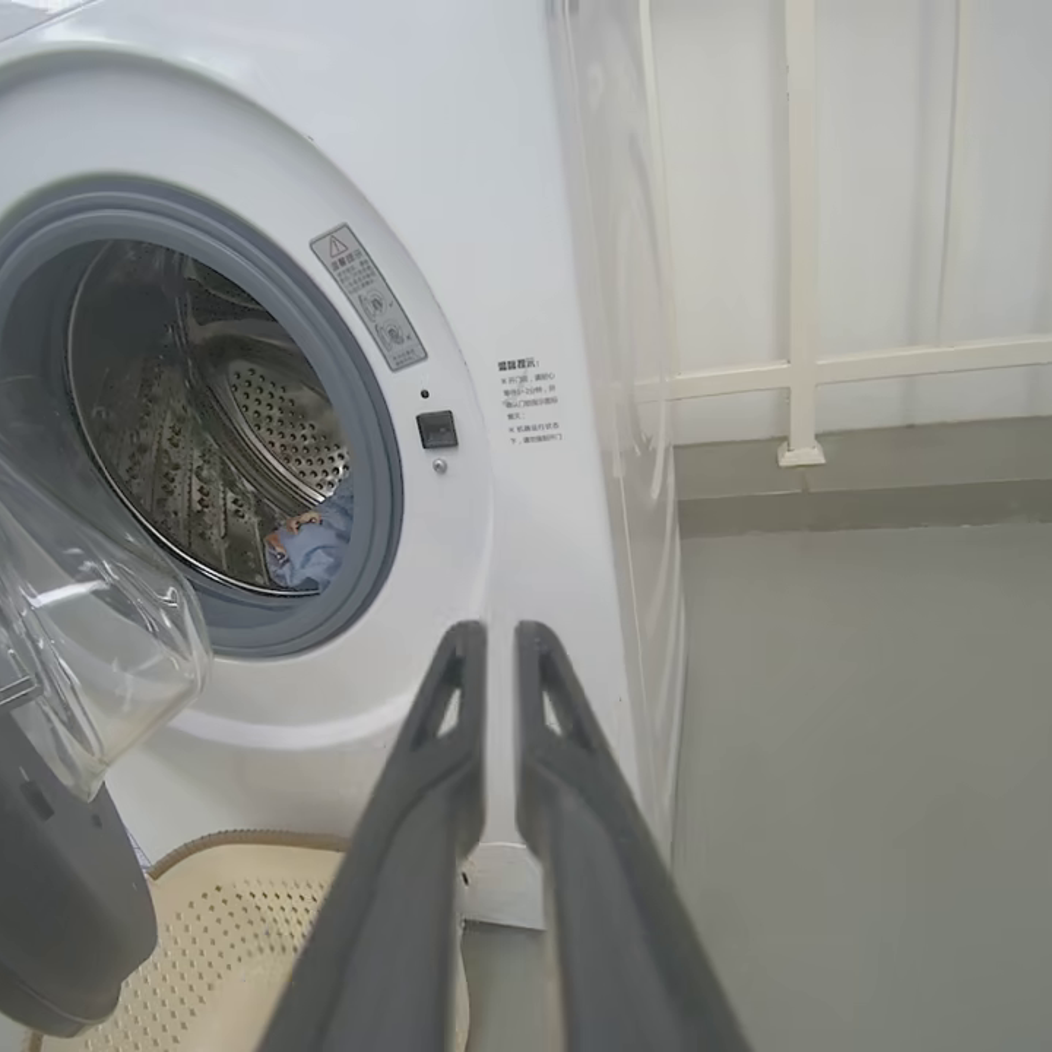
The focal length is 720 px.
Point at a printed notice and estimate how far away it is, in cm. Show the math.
Position in the image: (339, 250)
Edge pixels: (328, 232), (413, 363)
Size in pixels = √((413 − 328)² + (363 − 232)²) = 156 px
Actual size ≈ 8.0 cm
Depth = focal length × actual size / size in pixels = 720 × 8.0 / 156 = 36.9 cm
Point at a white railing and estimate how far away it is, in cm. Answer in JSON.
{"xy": [943, 360], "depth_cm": 112.0}
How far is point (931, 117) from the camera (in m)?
1.006
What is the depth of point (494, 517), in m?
0.419
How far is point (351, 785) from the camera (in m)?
0.575
